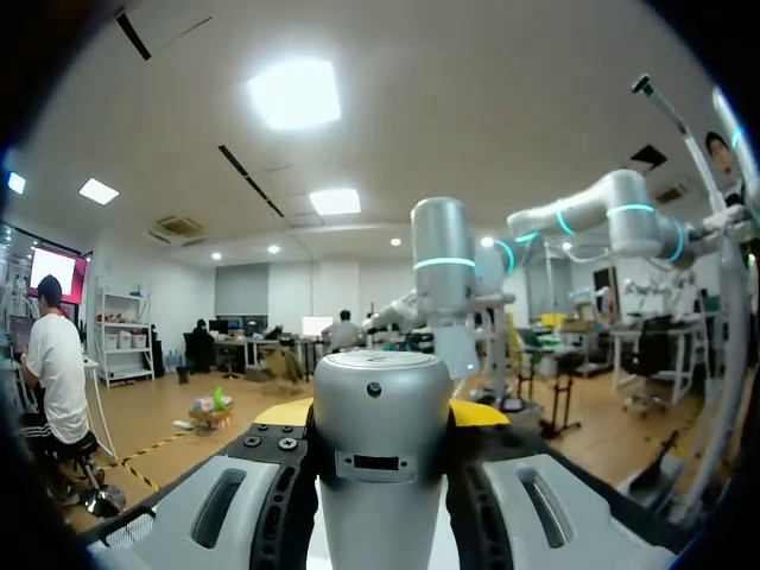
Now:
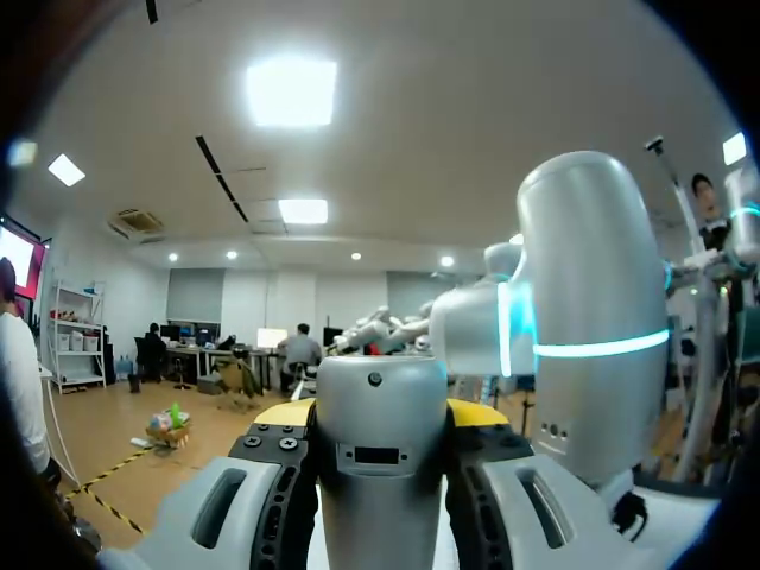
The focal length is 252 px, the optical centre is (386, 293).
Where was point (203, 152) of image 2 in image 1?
[228, 159]
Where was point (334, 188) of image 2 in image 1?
[359, 178]
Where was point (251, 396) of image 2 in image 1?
[295, 381]
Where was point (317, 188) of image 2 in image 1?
[343, 180]
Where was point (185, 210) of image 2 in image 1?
[222, 213]
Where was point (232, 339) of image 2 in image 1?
[279, 328]
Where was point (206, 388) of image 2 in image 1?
[252, 376]
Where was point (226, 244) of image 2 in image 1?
[266, 239]
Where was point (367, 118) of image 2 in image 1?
[375, 107]
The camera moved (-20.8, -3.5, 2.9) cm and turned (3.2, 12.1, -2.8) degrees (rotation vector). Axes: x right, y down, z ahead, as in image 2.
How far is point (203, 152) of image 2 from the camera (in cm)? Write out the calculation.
Same point in image 1: (228, 159)
Lens distortion: too large to triangulate
Depth ≈ 155.3 cm
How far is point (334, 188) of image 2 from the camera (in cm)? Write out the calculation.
Same point in image 1: (359, 178)
Lens distortion: too large to triangulate
Depth ≈ 256.2 cm
